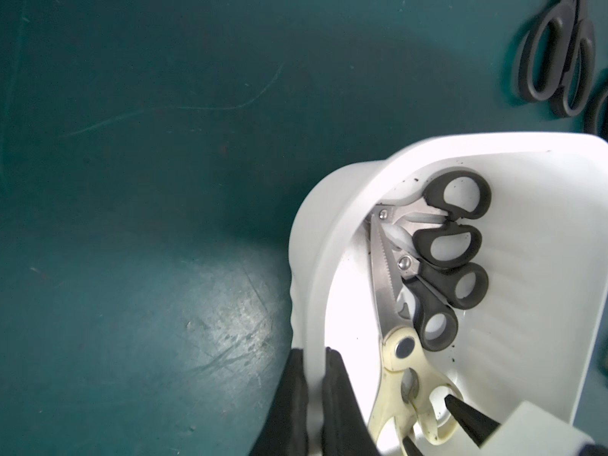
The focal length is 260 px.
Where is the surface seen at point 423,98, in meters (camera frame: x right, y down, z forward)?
(0.079, -0.079, 0.162)

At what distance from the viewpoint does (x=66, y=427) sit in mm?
142

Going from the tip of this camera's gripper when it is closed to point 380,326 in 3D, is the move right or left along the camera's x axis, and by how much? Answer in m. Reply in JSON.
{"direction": "right", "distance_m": 0.044}

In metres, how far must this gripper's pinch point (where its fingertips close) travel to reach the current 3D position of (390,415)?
0.121

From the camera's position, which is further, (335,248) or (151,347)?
(151,347)

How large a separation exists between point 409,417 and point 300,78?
0.223 metres

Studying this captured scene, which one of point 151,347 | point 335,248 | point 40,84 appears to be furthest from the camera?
point 151,347

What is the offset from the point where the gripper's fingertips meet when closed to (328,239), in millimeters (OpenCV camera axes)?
(2, -45, -22)

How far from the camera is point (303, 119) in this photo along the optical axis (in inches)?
5.73

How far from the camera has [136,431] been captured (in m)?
0.151

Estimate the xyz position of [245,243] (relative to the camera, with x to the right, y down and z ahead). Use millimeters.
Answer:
(-33, 8, 149)

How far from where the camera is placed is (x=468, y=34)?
0.162 meters

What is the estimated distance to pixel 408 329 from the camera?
16.5cm

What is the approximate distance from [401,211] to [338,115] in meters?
0.067

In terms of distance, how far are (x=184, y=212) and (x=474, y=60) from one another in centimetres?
20.8

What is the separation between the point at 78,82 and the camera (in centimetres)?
11.9

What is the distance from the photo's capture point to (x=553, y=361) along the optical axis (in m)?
0.140

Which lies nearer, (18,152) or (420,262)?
(18,152)

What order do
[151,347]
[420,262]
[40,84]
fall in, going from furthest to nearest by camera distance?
1. [420,262]
2. [151,347]
3. [40,84]

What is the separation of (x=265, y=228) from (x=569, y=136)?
0.464 feet

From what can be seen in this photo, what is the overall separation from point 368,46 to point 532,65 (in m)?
0.124

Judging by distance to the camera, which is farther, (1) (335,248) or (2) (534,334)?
(2) (534,334)

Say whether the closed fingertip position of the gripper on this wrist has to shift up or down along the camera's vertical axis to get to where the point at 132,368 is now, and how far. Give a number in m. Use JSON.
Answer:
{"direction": "down", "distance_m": 0.023}

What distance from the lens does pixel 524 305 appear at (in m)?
0.155

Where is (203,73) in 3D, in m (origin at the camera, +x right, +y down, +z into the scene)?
(-0.050, -0.073, 0.130)

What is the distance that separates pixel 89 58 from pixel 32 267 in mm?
94

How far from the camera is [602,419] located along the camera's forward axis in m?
0.279
